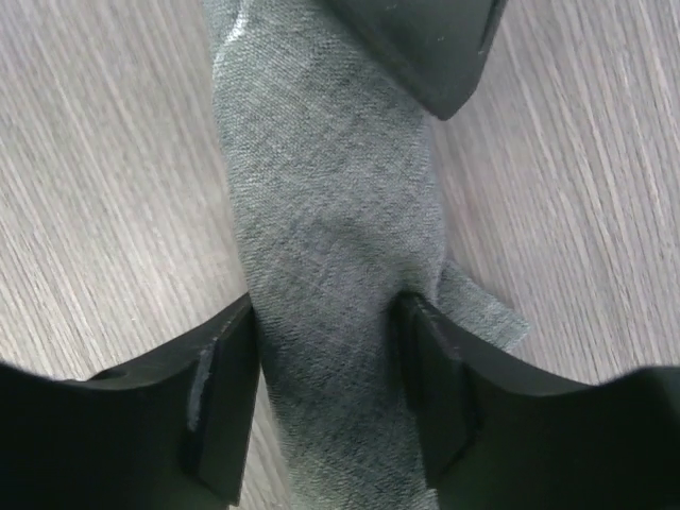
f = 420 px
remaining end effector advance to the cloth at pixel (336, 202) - 0.8 inches
